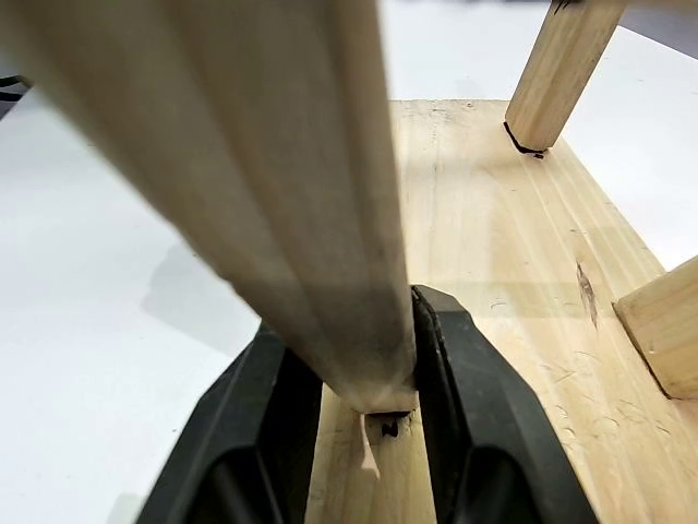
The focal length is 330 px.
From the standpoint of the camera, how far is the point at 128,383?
12.9cm

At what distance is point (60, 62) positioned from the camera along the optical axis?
0.03 metres

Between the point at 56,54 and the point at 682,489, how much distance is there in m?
0.16

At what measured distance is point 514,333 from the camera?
129 millimetres

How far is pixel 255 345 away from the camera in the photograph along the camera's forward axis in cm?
6.5

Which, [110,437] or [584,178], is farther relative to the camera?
[584,178]

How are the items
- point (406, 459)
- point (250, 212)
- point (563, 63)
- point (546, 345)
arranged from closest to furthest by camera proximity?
point (250, 212), point (406, 459), point (546, 345), point (563, 63)

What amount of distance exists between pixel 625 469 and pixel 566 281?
7.5 centimetres

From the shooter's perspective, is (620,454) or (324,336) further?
(620,454)

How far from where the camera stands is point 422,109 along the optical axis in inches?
10.16

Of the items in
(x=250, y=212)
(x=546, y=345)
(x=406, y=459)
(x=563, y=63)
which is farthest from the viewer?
(x=563, y=63)

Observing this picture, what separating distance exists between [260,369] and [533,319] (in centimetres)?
11.4

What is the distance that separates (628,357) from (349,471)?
0.358 ft

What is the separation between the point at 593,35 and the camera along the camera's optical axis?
16.7 cm

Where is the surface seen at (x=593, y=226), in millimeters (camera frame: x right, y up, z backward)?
(123, 27, -176)

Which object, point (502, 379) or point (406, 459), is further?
point (406, 459)

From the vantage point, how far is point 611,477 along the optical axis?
0.10 meters

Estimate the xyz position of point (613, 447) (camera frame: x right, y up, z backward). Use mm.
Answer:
(78, -52, -102)

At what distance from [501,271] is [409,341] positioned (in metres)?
0.10

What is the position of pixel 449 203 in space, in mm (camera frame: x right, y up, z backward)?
(49, 41, -182)

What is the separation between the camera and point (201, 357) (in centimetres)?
13.5

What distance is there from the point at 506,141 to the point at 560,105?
0.126 feet

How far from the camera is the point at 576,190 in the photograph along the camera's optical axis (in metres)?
0.20
